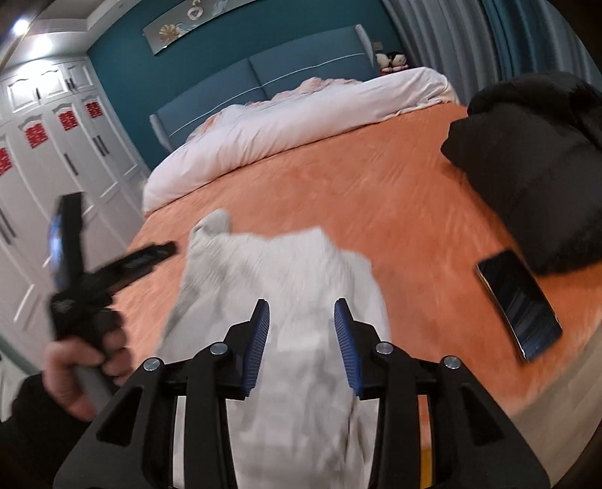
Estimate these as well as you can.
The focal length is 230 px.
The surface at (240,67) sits 55.9 inches from the camera.
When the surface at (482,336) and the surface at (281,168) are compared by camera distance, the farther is the surface at (281,168).
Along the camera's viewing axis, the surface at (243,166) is 40.1 inches out.
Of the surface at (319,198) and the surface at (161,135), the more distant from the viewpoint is the surface at (161,135).
